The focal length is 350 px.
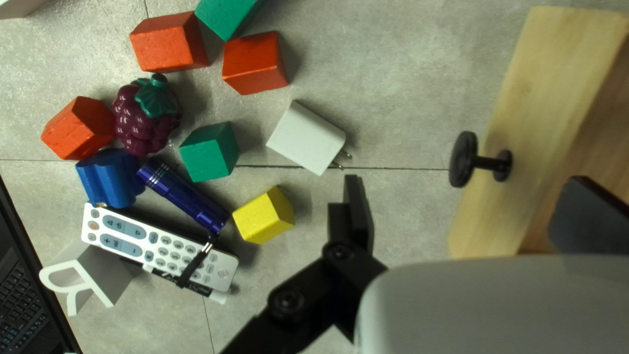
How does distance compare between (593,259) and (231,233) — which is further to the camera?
(231,233)

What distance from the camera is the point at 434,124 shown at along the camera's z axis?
29.2cm

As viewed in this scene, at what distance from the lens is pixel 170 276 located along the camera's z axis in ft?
1.176

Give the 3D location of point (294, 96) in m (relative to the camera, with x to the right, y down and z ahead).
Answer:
(-0.017, -0.066, 0.285)

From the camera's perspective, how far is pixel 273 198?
0.304 metres

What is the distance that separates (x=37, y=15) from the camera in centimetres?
26.2

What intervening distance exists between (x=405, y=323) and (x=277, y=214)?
0.233 metres

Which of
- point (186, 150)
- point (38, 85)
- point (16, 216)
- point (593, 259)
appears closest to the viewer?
point (593, 259)

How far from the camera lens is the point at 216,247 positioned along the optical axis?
0.358 meters

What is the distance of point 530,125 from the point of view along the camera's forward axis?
17.0 cm

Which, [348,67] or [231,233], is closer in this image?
[348,67]

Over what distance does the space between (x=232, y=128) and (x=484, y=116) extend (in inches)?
8.25

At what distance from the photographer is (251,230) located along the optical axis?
303mm

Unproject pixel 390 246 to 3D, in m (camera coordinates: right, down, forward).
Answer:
(0.077, 0.070, 0.354)

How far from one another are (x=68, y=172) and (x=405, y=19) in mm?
322

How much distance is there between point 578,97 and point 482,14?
0.142 metres

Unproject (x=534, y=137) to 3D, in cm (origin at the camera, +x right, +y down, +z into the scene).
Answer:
(10.3, -1.9, 16.5)

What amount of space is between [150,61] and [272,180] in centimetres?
13.7

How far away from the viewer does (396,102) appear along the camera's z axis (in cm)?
28.4

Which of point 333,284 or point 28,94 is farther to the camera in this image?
point 28,94

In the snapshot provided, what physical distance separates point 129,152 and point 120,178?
0.095ft

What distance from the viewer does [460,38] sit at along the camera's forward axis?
260mm

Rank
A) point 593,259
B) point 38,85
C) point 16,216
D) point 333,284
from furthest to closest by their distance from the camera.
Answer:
point 16,216, point 38,85, point 333,284, point 593,259
